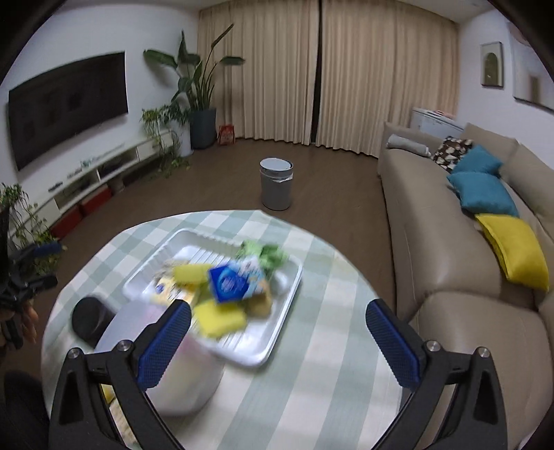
Q: Looking at the picture, what's the actual width of the blue tissue pack? Report lengths in inches.
A: ~3.0 inches.
Q: camera to the white ribbed plastic tray distance pls
Report lengths in inches.
A: ~10.4 inches.
